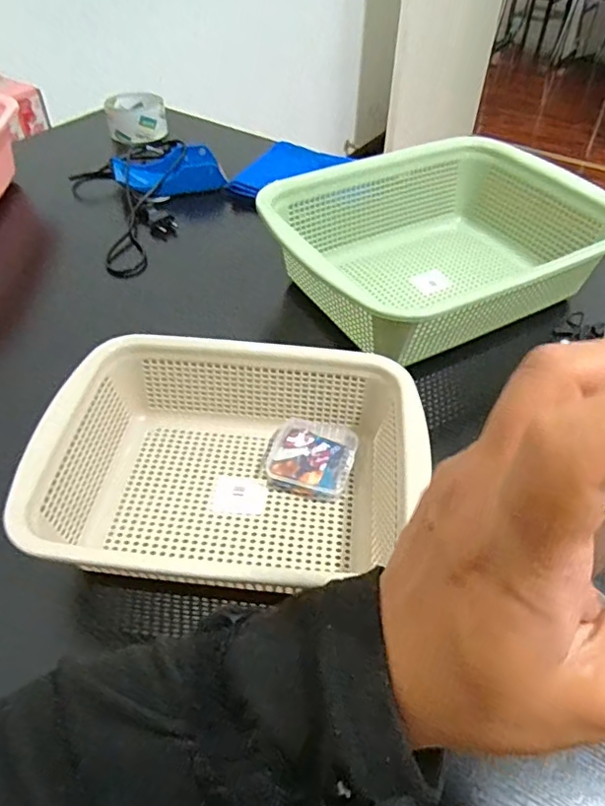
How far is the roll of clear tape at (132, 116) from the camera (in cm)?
89.0
